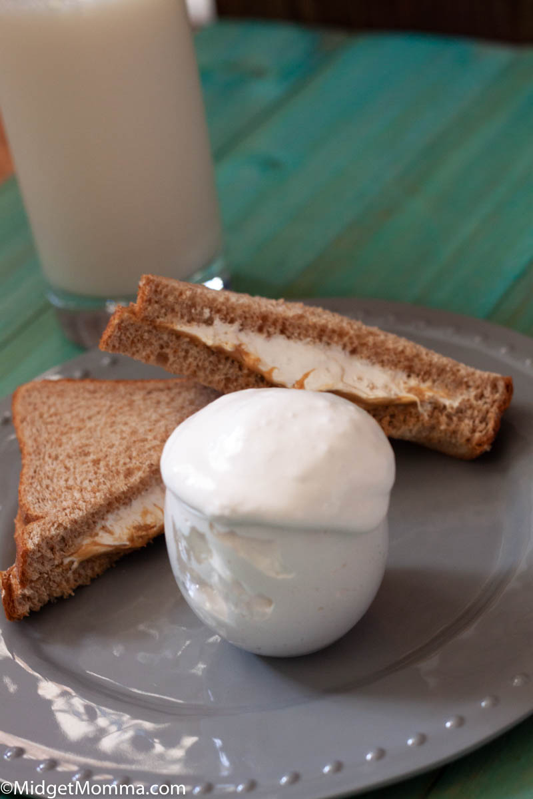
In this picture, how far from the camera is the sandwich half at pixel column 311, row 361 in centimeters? I'd estimate 47.4 cm.
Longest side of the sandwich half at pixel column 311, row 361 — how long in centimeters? Estimated 13.5 cm.
